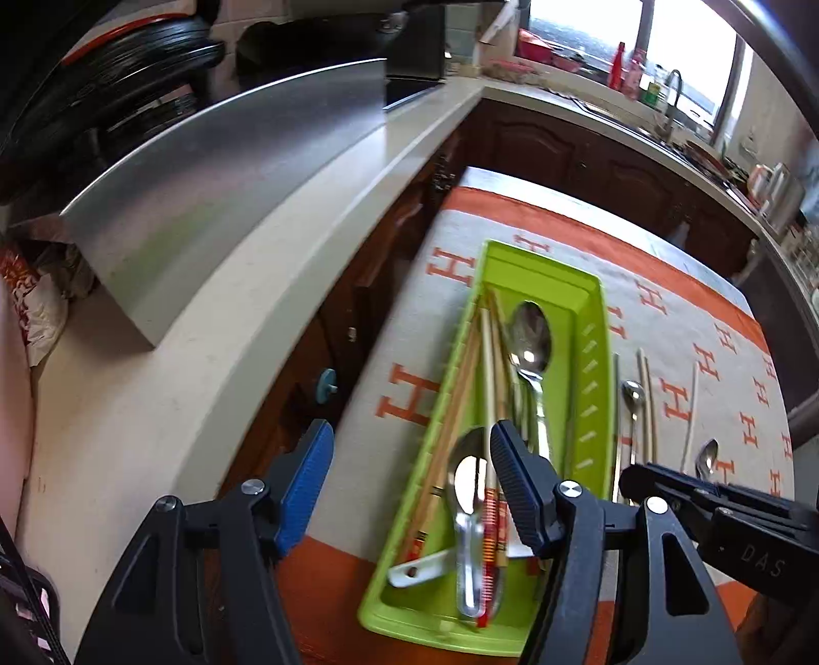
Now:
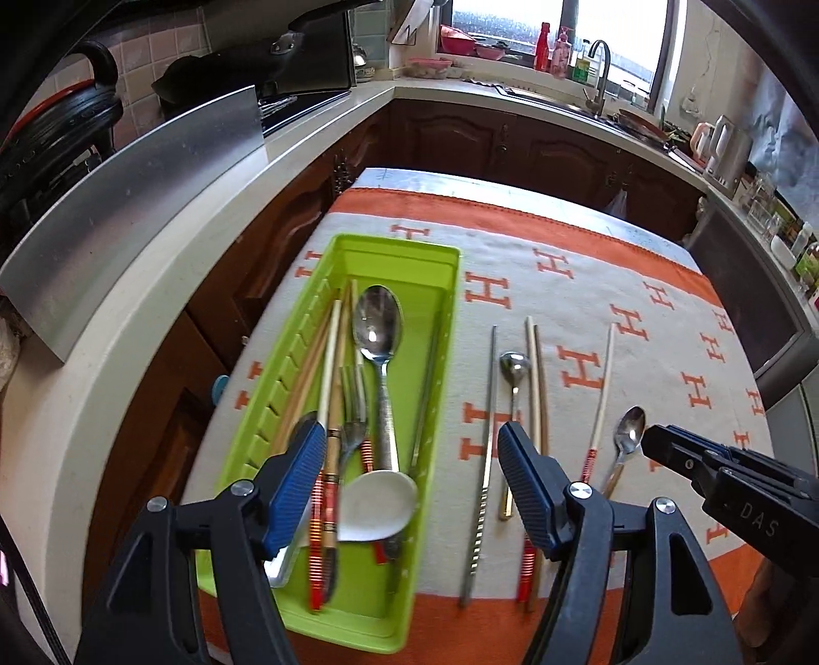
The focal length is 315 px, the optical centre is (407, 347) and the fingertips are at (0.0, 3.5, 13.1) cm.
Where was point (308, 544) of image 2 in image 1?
[484, 565]
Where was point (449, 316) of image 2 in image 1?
[598, 345]
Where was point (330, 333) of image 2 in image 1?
[483, 344]
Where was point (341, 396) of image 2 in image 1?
[505, 413]
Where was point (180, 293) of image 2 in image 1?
[328, 277]
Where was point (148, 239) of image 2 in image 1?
[272, 204]
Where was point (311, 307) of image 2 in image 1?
[471, 315]
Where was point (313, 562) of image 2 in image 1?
[486, 582]
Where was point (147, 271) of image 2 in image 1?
[287, 242]
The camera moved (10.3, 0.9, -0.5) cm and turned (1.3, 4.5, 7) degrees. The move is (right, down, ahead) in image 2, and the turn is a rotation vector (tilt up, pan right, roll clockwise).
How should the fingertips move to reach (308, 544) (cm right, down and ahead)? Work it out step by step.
Match in image 1: (484, 565)
Lens distortion: too large to triangulate
Depth by eye ≈ 15.2 cm
Right of the camera ≈ -5.8 cm
Down from the camera ≈ 11.6 cm
From the fingertips = (right, down, depth) - fingertips = (-5.8, 11.6, 15.2) - (0.0, 3.5, 13.1) = (-5.8, 8.1, 2.1) cm
Would closing now pinch that exact spot? no
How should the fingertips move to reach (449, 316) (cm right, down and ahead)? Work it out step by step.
Match in image 1: (598, 345)
Lens distortion: too large to triangulate
Depth by eye ≈ 23.4 cm
Right of the camera = (x - centre x) * depth / focal length = (449 - 407) * 23.4 / 315 = 3.1 cm
Down from the camera = (y - centre y) * depth / focal length = (316 - 347) * 23.4 / 315 = -2.3 cm
From the fingertips = (right, down, depth) - fingertips = (3.1, -2.3, 23.4) - (0.0, 3.5, 13.1) = (3.1, -5.8, 10.3) cm
Would closing now pinch that exact spot? no
